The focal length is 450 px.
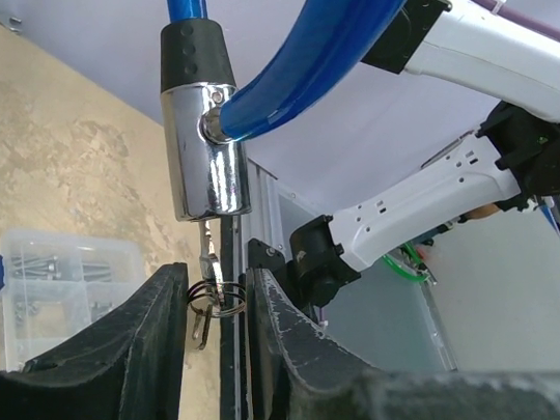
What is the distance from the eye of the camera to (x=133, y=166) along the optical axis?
589 mm

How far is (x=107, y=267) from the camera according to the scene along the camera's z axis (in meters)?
0.41

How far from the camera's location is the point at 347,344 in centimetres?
70.9

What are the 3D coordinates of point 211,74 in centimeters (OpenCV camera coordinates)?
(-1.9, -3.8, 12.2)

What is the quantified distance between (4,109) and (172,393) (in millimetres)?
491

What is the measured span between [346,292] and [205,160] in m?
0.71

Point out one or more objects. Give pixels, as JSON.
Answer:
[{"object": "key ring", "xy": [219, 299]}]

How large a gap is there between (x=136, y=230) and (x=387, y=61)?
0.34 m

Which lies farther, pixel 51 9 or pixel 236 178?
pixel 51 9

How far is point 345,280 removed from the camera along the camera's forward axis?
554mm

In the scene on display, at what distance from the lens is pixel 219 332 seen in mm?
536

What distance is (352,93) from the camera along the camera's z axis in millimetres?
752

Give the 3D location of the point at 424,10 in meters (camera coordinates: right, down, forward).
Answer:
(0.099, -0.138, 0.315)

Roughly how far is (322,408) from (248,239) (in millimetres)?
646

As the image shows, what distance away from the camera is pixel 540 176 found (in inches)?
17.58

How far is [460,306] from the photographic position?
2.66 meters

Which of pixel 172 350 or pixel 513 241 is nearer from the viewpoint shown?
pixel 172 350

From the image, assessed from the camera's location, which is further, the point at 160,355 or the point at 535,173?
the point at 535,173
